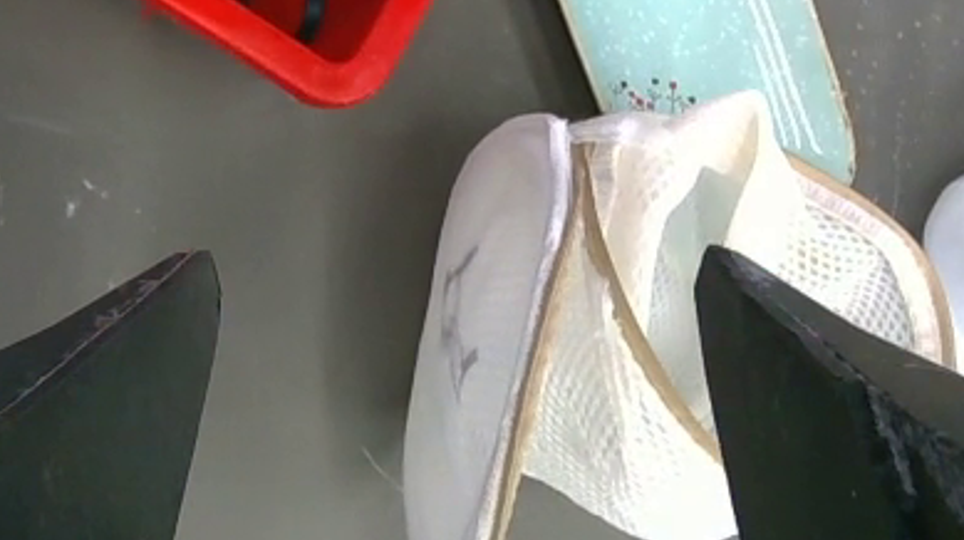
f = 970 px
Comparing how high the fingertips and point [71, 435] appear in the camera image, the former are higher.
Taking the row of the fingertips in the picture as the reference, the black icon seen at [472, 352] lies below it.
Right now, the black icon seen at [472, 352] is 136 millimeters from the gripper tips.
